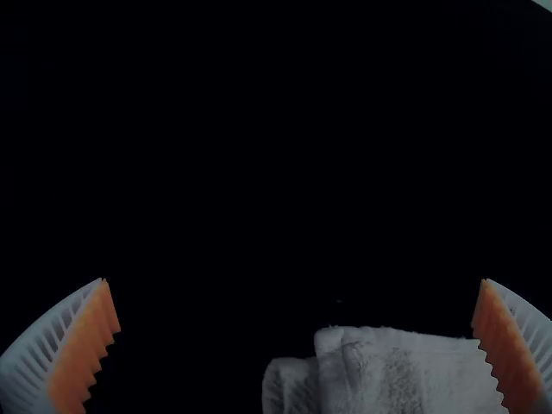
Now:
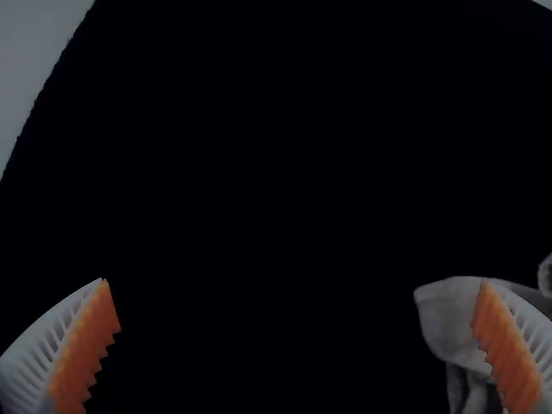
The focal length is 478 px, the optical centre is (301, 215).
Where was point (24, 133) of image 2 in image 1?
out of view
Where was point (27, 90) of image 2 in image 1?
out of view
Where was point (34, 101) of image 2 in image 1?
out of view
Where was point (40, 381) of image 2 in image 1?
on the gripper
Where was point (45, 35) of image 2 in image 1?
out of view
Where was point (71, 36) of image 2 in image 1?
out of view
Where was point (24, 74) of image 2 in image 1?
out of view
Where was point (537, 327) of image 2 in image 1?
on the gripper
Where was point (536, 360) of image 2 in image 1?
on the gripper
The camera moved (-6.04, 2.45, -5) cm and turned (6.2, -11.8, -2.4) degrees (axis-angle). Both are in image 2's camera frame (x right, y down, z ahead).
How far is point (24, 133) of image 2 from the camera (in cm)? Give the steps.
Match in image 1: out of view, so can't triangulate
Depth by eye ≈ 26.2 cm
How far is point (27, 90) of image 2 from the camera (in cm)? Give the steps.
Match in image 1: out of view, so can't triangulate
Depth by eye ≈ 28.6 cm
